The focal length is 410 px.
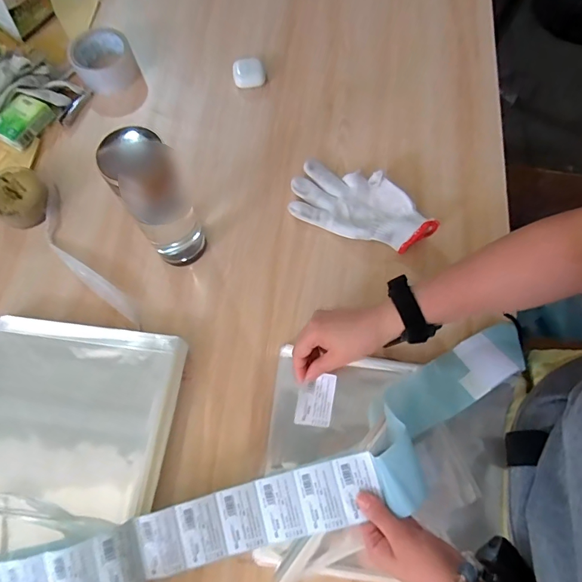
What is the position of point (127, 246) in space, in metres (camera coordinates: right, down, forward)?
(-0.221, -0.060, 0.554)

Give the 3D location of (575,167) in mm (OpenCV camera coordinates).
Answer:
(1155, -501, 1662)

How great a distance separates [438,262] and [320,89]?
1.095 feet

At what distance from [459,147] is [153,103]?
1.541ft

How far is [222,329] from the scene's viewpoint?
510mm

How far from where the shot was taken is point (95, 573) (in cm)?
38.4

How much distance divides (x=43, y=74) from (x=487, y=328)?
732 mm

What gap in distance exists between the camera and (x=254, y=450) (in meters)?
0.461

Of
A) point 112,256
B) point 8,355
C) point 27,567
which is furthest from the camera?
point 112,256

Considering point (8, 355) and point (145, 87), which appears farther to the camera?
point (145, 87)

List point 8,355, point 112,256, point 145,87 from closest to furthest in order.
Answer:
point 8,355 → point 112,256 → point 145,87

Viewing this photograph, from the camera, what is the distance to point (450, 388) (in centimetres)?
46.2

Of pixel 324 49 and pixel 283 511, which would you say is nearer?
pixel 283 511

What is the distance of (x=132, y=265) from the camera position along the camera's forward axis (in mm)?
542

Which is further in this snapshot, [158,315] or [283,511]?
[158,315]

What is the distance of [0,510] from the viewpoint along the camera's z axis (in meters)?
0.423

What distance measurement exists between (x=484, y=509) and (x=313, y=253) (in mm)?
360

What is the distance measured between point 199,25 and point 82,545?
2.503ft

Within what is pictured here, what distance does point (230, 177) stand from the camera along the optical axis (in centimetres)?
57.9

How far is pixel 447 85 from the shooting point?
62.0cm

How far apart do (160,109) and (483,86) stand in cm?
49.5

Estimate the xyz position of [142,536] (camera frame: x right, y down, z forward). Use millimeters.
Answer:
(-147, 242, 405)

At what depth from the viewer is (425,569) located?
354mm
